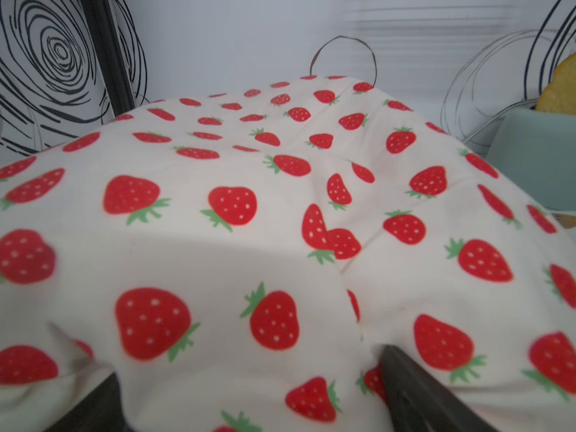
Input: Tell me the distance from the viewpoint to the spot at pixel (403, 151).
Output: 16.1 centimeters
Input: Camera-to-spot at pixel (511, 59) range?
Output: 43.4 centimeters
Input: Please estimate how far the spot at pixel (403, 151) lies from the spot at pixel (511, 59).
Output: 45.0 centimeters
